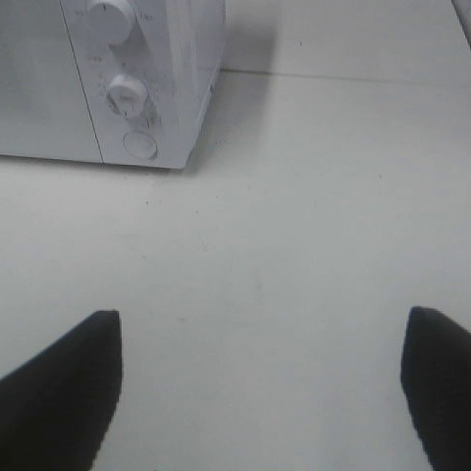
To extend this photo's scene beyond the gripper, continuing away from the round knob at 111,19, should I add canvas on the left or right edge?
right
If the picture loses rows of pixels from its top, does the round knob outlast the round button at 139,144?
no
A stop to keep the round knob from being dragged toward the gripper should go on which side of the round knob, left or right, in the camera's view?
right
Viewed in portrait after an anticlockwise quarter-turn, does the microwave at 82,80 lie toward the top or bottom?
bottom
If the gripper ignored the item closer to the image's top edge, which of the round button at 139,144 or the round knob would it pick?
the round button
